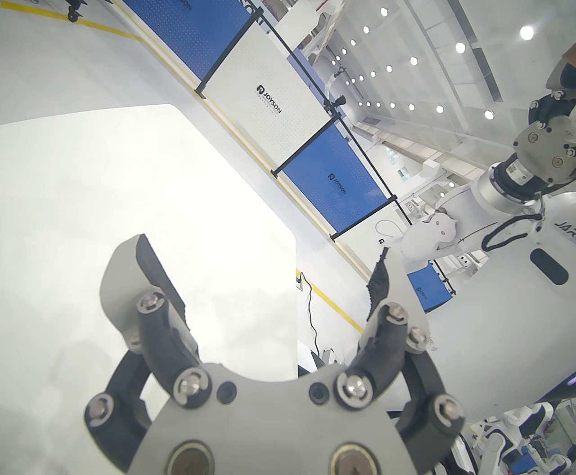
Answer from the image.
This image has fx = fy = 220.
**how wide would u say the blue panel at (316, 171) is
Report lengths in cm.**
About 89.2cm

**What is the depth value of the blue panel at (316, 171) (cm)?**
About 306.7cm

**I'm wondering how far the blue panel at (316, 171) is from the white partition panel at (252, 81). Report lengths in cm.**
About 137.9cm

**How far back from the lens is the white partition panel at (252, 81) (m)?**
About 2.535m

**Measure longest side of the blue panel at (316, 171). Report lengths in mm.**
About 1360mm

